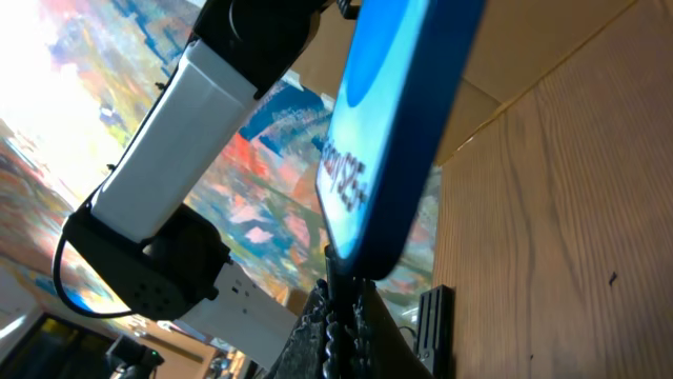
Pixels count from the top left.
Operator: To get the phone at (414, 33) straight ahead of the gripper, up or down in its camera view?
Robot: up
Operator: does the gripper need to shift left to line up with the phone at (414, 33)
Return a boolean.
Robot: false
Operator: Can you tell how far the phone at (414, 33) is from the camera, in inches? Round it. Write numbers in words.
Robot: two inches
